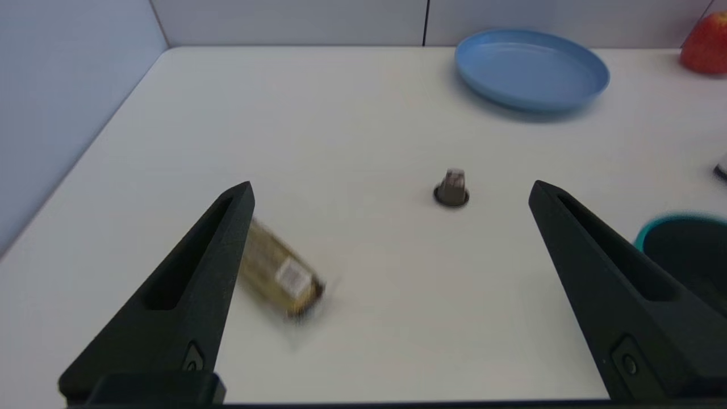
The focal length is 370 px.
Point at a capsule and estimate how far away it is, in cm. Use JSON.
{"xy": [452, 188], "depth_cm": 34.3}
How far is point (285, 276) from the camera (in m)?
0.268
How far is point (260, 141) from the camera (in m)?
0.417
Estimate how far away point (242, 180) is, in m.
0.376
